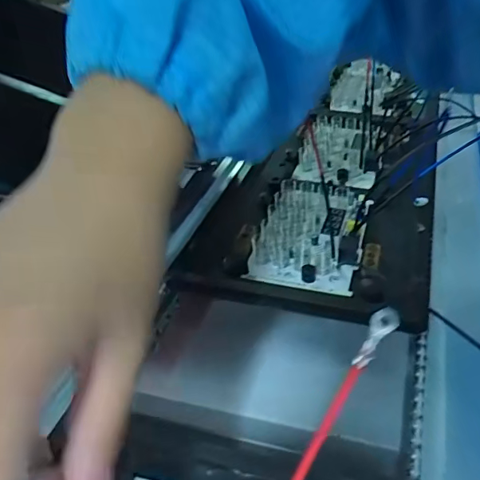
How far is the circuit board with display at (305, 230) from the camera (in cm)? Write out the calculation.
Opposite edges: (252, 238), (360, 257)
Actual size ~ 9.7 cm
Apparent size = sqrt((360 - 252)**2 + (257 - 238)**2) = 110 px
Focal length ~ 460 px
Depth = focal length * actual size / apparent size = 460 * 9.7 / 110 = 40.6 cm
